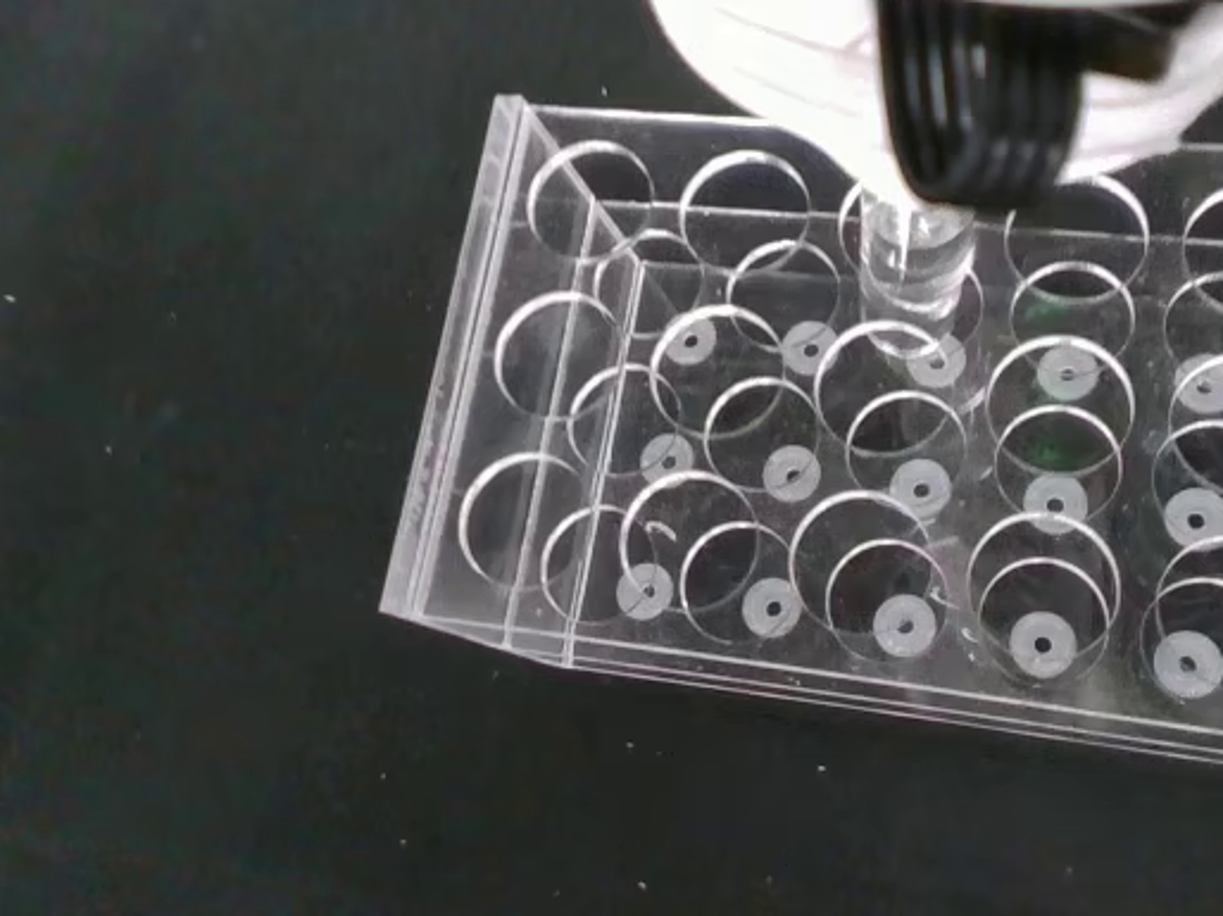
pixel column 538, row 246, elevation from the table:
60 millimeters
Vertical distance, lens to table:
261 millimeters
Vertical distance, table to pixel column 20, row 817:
0 millimeters
